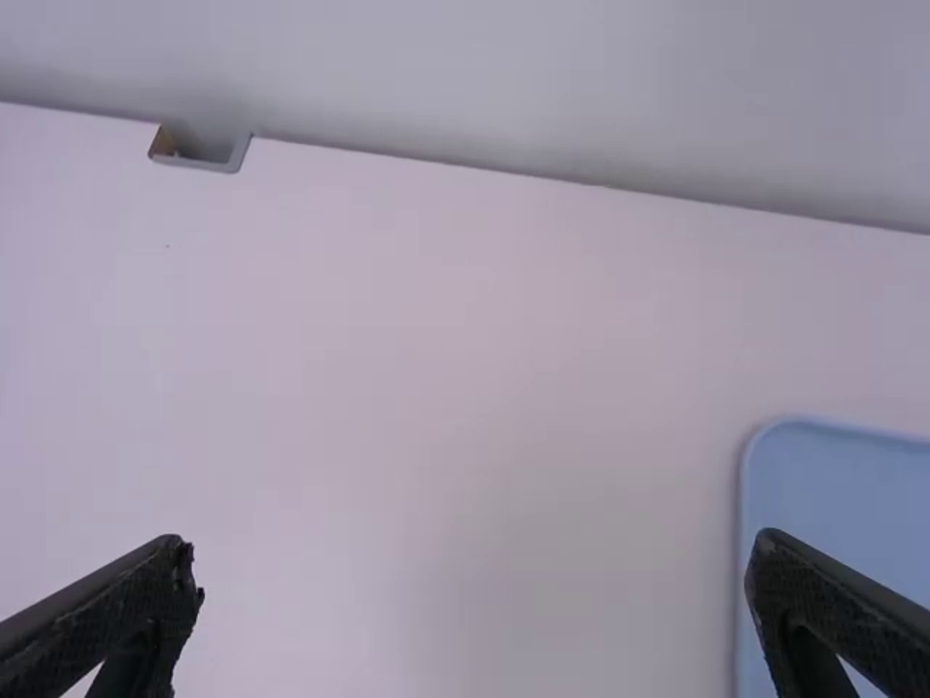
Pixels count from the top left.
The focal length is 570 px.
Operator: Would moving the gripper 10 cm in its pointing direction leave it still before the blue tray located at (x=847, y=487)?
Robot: Yes.
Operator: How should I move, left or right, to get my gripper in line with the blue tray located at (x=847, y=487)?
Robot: Right.
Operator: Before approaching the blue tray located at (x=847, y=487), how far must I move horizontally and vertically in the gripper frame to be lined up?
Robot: Right: 20.0 cm; down: 12.1 cm.
